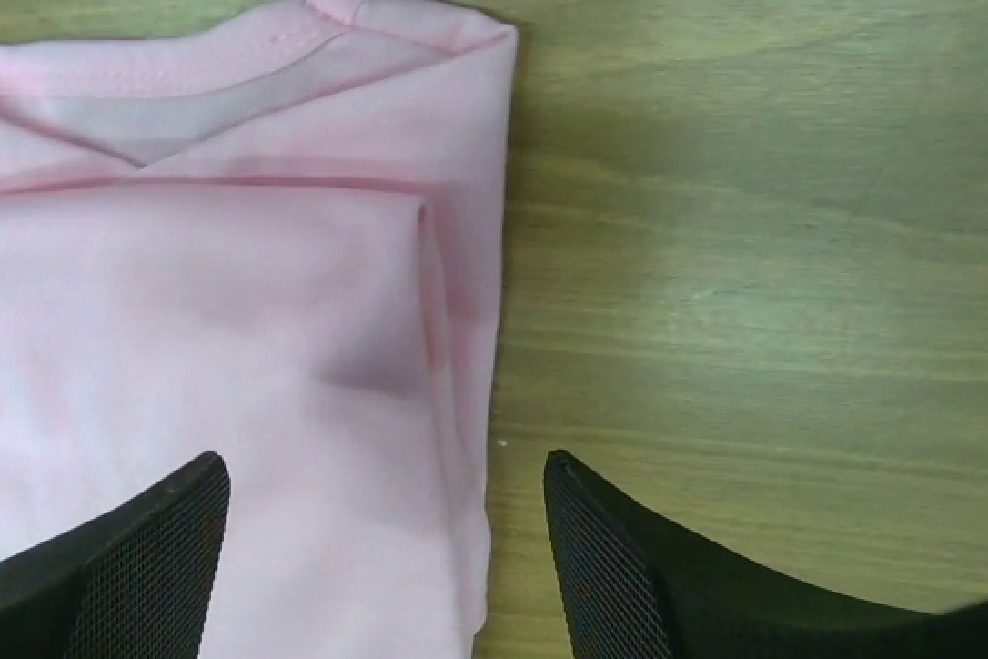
**Question:** You're trying to reach the pink cloth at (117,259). Move left or right?
**Answer:** left

**Question:** How much does the wrist need to advance for the fingertips to be even with the pink cloth?
**Answer:** roughly 5.6 cm

